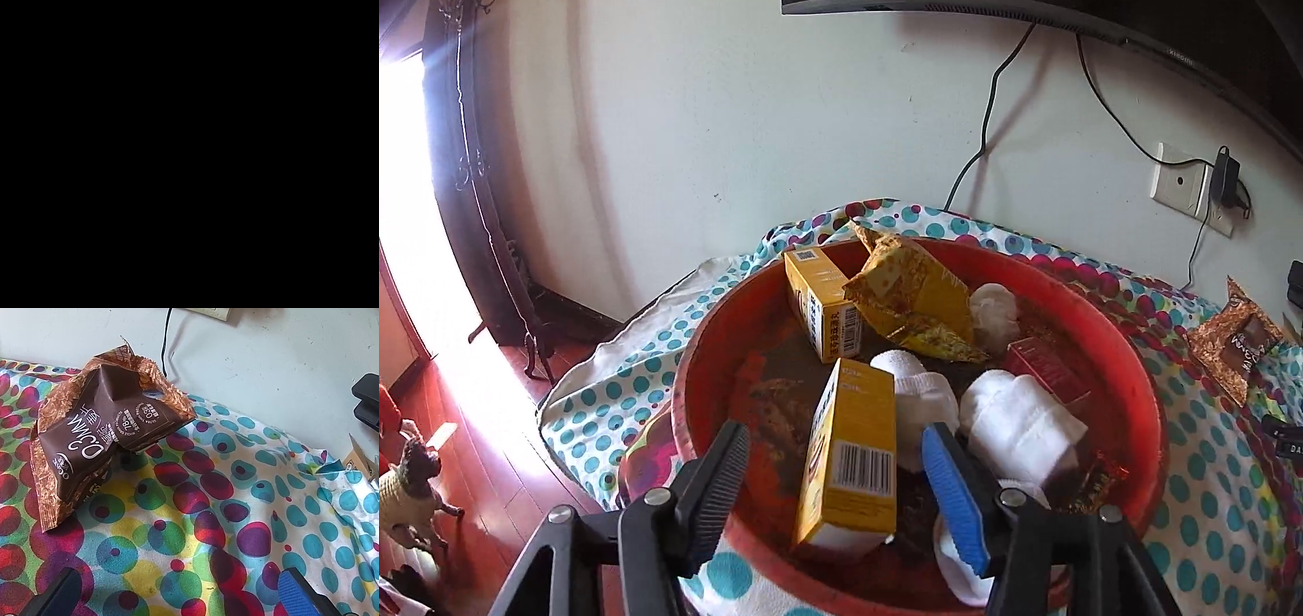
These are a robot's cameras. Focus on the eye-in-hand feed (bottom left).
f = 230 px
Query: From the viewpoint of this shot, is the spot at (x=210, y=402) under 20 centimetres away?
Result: No
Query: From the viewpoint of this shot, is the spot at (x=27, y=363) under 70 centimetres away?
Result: Yes
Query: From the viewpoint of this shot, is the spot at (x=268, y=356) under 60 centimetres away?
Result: Yes
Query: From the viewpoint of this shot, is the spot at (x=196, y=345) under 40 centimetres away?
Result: Yes
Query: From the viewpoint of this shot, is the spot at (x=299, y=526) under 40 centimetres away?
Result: Yes
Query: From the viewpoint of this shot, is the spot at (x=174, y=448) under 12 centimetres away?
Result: No
